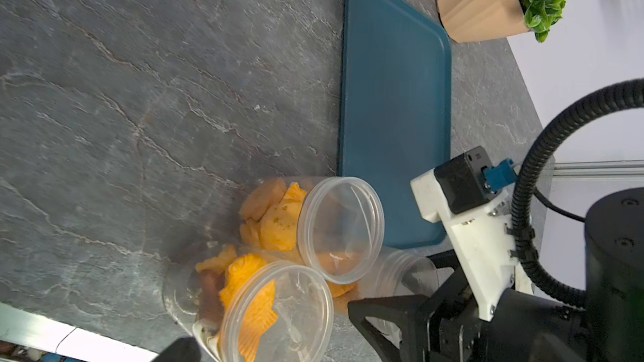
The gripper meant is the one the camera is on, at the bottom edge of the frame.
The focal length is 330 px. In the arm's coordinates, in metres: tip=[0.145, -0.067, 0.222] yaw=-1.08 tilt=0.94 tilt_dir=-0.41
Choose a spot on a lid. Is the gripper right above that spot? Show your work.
Lid: pixel (278, 323)
Where the gripper would land: (144, 257)
Offset right in the picture ~ 0.037 m
Offset up in the picture ~ -0.026 m
Picture right, in the arm's axes = (cos(yaw), sin(yaw)) = (cos(-1.08), sin(-1.08)) = (0.471, -0.882)
Picture up, in the arm's axes = (-sin(yaw), cos(yaw)) = (0.882, 0.471)
Move = offset right * picture right + offset up * picture up = 0.037 * (0.471, -0.882) + (-0.026) * (0.882, 0.471) = (-0.006, -0.045) m
Target = tip + move = (0.145, -0.067) + (-0.006, -0.045) = (0.139, -0.112) m
Length of the move = sqrt((-0.006)**2 + (-0.045)**2) = 0.045 m
Lined up (within 0.02 m)? 0.045 >= 0.02, so no
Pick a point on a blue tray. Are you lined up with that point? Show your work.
Blue tray: pixel (397, 49)
Where the gripper would land: (144, 257)
Offset right in the picture ~ 0.276 m
Offset up in the picture ~ 0.212 m
Picture right, in the arm's axes = (cos(yaw), sin(yaw)) = (cos(-1.08), sin(-1.08)) = (0.471, -0.882)
Picture up, in the arm's axes = (-sin(yaw), cos(yaw)) = (0.882, 0.471)
Move = offset right * picture right + offset up * picture up = 0.276 * (0.471, -0.882) + 0.212 * (0.882, 0.471) = (0.317, -0.144) m
Target = tip + move = (0.145, -0.067) + (0.317, -0.144) = (0.462, -0.211) m
Length of the move = sqrt(0.317**2 + (-0.144)**2) = 0.348 m
Lined up (within 0.02 m)? 0.348 >= 0.02, so no
